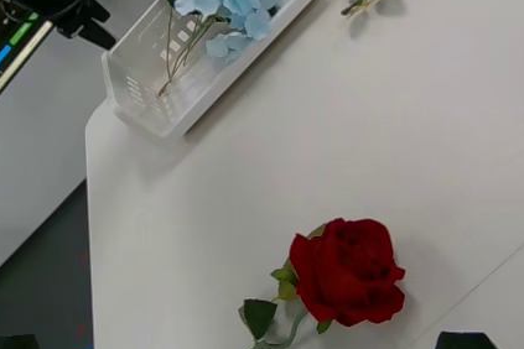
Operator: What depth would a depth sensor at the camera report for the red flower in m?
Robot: 0.336 meters
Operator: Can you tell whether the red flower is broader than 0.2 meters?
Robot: No
